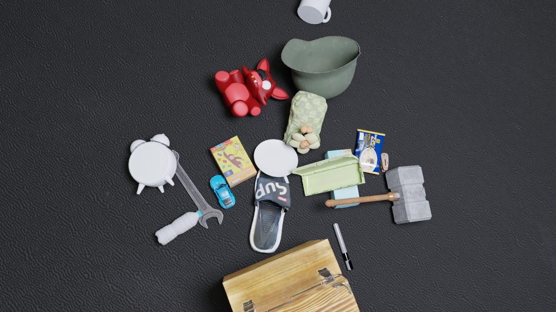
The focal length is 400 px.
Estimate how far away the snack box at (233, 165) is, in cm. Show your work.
Edge pixels: (223, 141), (244, 180)
Real span across the line of sight ≈ 13.3 cm
Span in the image = √((244 - 223)² + (180 - 141)²) = 44 px
Distance = focal length × real span / span in the image = 400 × 13.3 / 44 = 120.9 cm
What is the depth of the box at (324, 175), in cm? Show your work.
Edge pixels: (302, 182), (360, 167)
Real span across the line of sight ≈ 17.3 cm
Span in the image = √((360 - 302)² + (182 - 167)²) = 60 px
Distance = focal length × real span / span in the image = 400 × 17.3 / 60 = 115.3 cm
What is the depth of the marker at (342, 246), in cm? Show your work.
Edge pixels: (334, 223), (350, 270)
Real span across the line of sight ≈ 14.7 cm
Span in the image = √((350 - 334)² + (270 - 223)²) = 50 px
Distance = focal length × real span / span in the image = 400 × 14.7 / 50 = 117.6 cm
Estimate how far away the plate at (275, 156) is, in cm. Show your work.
Edge pixels: (253, 158), (298, 158)
Real span across the line of sight ≈ 13.4 cm
Span in the image = 298 - 253 = 45 px
Distance = focal length × real span / span in the image = 400 × 13.4 / 45 = 119.1 cm
